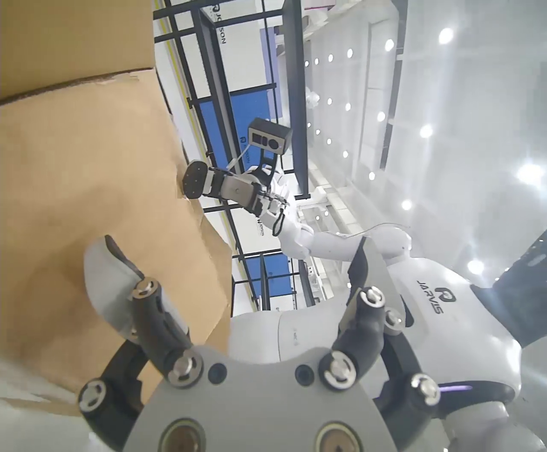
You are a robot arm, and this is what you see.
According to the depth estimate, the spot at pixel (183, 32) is 0.9 metres from the camera.
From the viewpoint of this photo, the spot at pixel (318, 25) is 4.5 metres away.
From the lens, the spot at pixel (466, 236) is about 3.7 metres away.
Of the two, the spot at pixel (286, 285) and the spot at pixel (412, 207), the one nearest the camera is the spot at pixel (286, 285).
